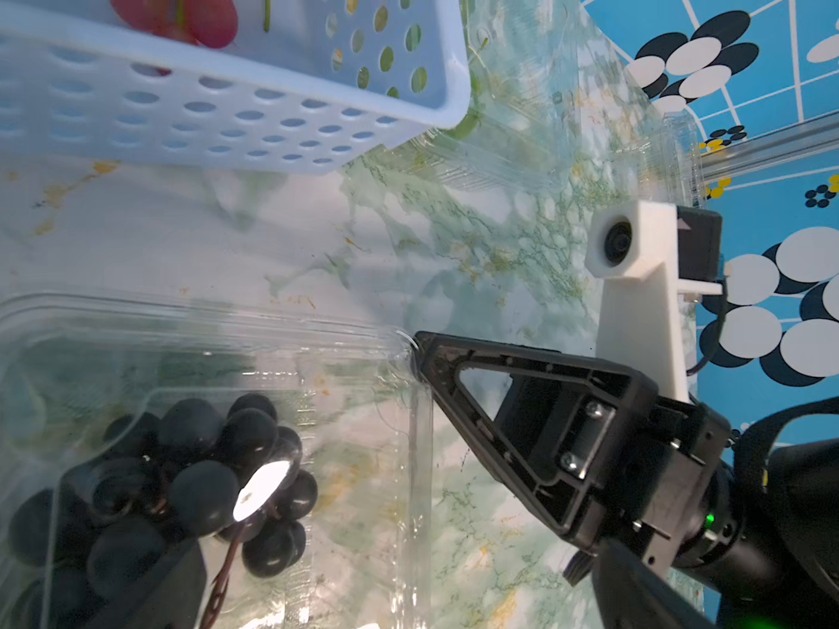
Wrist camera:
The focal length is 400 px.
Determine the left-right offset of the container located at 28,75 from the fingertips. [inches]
Just about 3.2 in to the left.
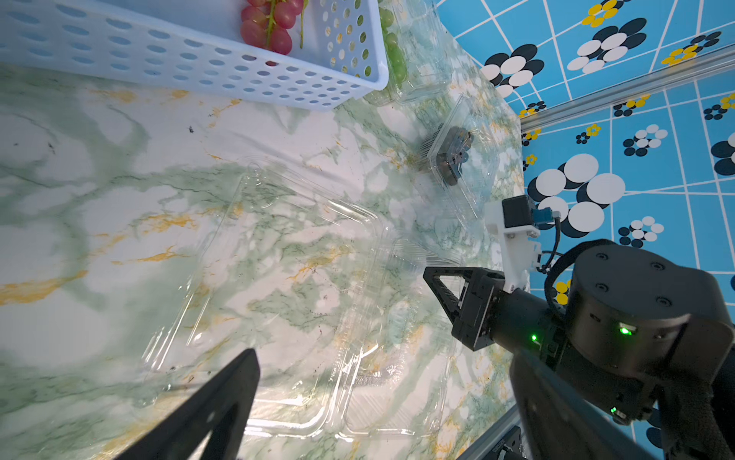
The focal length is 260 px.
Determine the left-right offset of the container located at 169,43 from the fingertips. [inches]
Just about 4.4 in to the left.
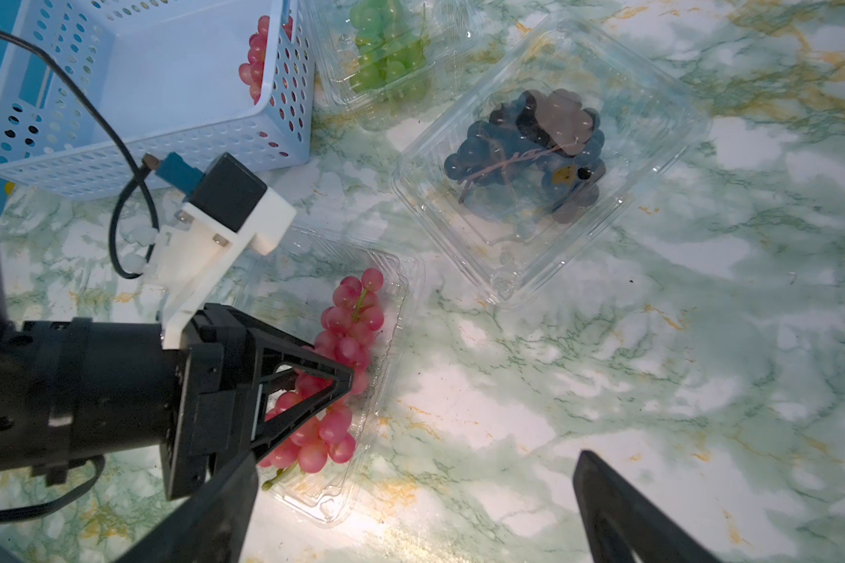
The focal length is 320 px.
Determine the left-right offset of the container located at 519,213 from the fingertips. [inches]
Just about 3.6 in to the right.
